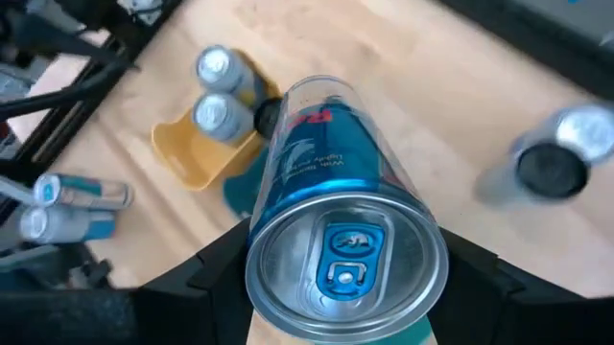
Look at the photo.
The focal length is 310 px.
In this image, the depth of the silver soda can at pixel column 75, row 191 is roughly 476 mm.
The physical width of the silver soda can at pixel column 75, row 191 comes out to 47 mm.
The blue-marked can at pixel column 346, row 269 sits 74 mm from the camera.
